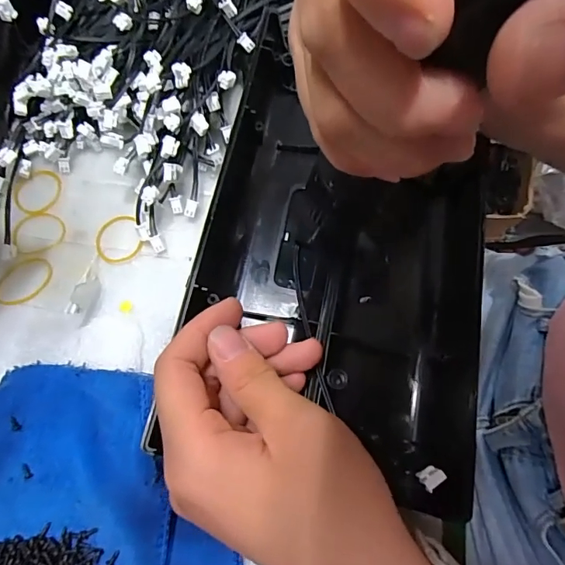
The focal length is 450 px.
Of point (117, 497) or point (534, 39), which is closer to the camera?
point (534, 39)

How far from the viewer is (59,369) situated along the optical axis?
0.760 ft

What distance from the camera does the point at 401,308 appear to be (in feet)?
0.80

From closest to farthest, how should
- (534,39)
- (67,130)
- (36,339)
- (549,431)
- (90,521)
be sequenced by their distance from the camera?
(534,39), (90,521), (36,339), (67,130), (549,431)

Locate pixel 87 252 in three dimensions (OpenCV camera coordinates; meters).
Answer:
(-0.115, -0.018, 0.267)

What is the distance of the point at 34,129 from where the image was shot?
0.28 meters

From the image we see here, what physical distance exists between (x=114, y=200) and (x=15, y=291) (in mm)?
77

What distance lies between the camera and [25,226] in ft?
0.89

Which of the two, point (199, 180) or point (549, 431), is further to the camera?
point (549, 431)

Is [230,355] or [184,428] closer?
[184,428]

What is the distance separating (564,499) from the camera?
31.2 cm

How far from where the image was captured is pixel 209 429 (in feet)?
0.51

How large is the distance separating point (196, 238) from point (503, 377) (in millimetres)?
288

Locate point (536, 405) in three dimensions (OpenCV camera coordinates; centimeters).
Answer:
(18.9, 9.1, 34.0)

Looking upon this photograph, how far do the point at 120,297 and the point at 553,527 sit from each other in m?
0.34

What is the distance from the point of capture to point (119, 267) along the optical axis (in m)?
0.26

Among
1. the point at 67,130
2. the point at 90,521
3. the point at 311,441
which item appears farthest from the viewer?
the point at 67,130

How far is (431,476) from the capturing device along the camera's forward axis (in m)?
0.18

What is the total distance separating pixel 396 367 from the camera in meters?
0.23

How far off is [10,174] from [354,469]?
264 mm

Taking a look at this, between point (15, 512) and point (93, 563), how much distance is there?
0.05 meters

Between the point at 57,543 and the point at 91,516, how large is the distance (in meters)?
0.02

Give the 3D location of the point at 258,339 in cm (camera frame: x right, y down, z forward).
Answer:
(-1.1, 2.5, 20.2)
